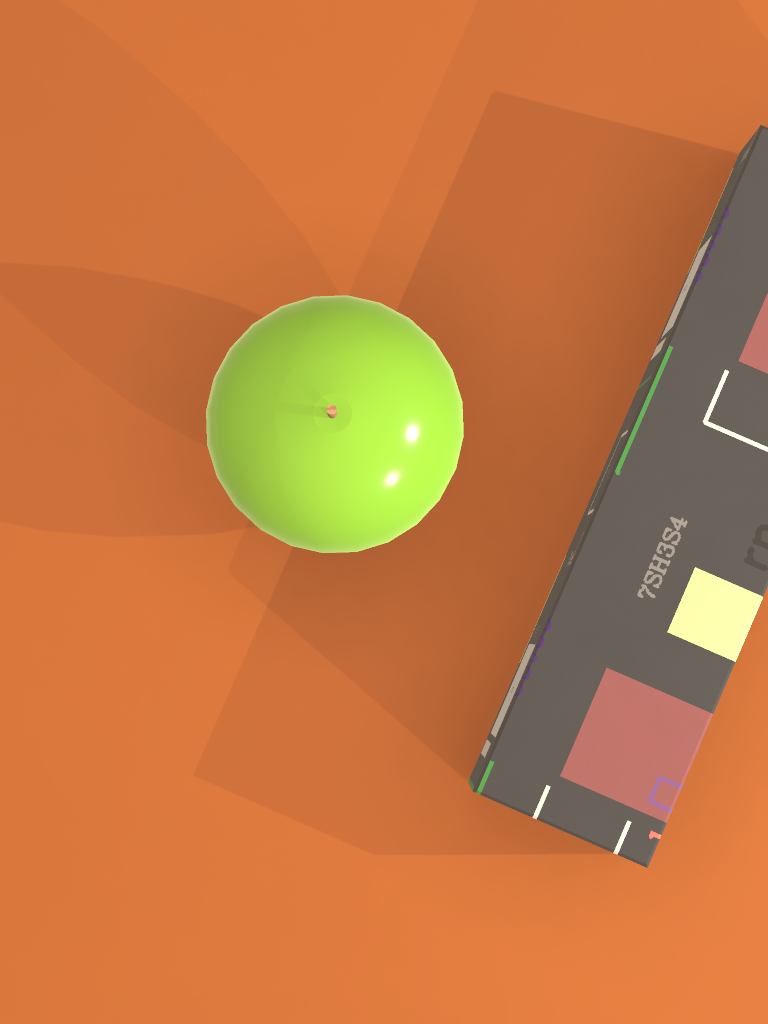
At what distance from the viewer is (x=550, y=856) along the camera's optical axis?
1.977 ft

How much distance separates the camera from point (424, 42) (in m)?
0.614

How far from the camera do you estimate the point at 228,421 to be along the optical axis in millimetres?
557

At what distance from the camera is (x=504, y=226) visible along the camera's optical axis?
2.006 feet

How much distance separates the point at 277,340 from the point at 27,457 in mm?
93

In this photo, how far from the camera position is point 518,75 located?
2.013 feet

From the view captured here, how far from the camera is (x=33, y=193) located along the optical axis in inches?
24.08

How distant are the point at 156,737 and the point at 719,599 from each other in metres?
0.158

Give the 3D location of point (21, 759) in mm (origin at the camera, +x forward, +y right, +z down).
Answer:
(604, -100, 68)

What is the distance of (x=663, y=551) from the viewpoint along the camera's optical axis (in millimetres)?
570

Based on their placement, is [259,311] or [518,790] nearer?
[518,790]

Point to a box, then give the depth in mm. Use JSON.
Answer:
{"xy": [655, 563], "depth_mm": 570}

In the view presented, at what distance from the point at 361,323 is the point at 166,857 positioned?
6.26 inches

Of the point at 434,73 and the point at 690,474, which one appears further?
the point at 434,73

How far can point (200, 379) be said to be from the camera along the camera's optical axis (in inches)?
23.98

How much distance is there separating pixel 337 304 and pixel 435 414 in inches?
1.51

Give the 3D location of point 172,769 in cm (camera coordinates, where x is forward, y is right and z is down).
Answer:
(60.4, -5.8, 7.1)
